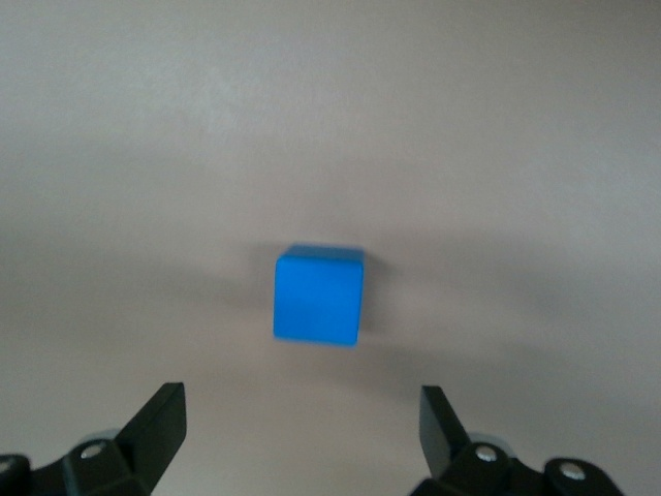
Query: How far into the scene is the blue cube near <317, 293>, counting from the camera (centimeters)?
Result: Approx. 22.5 centimetres.
Query: Please tell me the depth of the spot at <158, 88> as seen from the camera. Use centimeters.
Result: Approx. 25.2 centimetres.
Query: Looking at this photo, would you say the spot at <494, 36> is nearer to the camera than the spot at <175, 327>?
Result: Yes.
Query: is the camera less than 50 centimetres away from the spot at <442, 75>
Result: Yes.
Query: The spot at <175, 327> is how far from the spot at <442, 75> (centimeters)?
Result: Approx. 24.5 centimetres.
